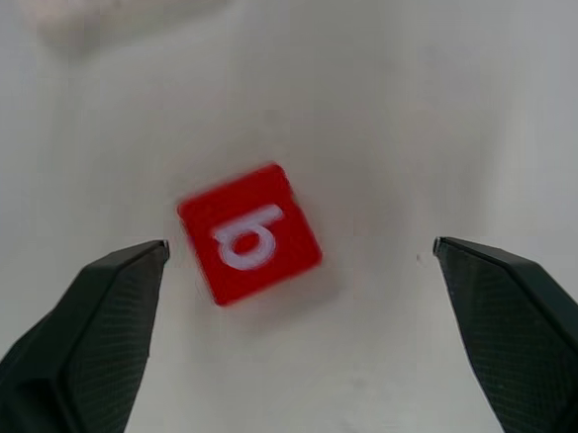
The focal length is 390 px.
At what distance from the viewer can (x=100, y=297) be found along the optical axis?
66 millimetres

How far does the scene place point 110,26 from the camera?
150 mm

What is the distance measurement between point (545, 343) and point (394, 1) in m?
0.145

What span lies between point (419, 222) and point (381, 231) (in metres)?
0.014

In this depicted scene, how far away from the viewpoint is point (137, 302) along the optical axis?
81mm

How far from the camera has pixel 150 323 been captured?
94 millimetres

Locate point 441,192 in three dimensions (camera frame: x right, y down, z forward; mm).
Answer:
(56, -9, 143)

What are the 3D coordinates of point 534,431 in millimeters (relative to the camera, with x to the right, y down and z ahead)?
(42, 37, 66)

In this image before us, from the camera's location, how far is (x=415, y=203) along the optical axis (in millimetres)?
141

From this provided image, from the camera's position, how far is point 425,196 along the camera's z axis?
142 mm

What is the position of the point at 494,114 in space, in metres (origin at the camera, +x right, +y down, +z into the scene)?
(0.080, -0.040, 0.152)

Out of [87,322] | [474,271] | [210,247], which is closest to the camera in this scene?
[87,322]

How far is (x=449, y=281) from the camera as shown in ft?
0.328

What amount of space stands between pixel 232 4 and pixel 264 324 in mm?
125

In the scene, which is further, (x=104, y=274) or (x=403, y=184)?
(x=403, y=184)

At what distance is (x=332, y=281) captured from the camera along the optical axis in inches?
5.19

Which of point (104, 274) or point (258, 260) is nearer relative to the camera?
point (104, 274)

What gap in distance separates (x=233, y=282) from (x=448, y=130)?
0.099 metres

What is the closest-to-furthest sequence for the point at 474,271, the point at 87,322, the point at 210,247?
the point at 87,322 < the point at 474,271 < the point at 210,247

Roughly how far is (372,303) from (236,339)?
0.153ft

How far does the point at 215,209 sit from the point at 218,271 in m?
0.019

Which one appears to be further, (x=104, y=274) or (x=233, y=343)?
(x=233, y=343)

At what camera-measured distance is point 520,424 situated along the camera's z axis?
70 mm
